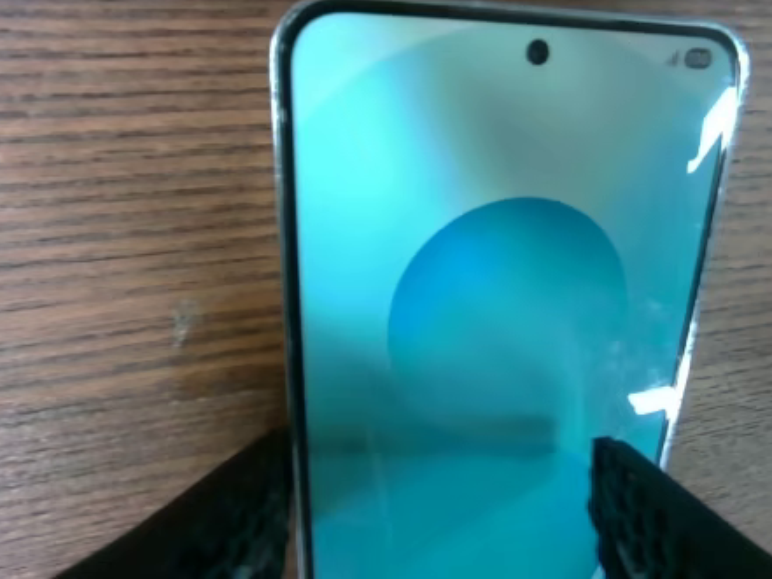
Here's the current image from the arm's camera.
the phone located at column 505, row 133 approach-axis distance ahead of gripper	0.9 cm
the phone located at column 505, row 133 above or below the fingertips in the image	above
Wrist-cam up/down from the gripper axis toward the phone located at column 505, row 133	up
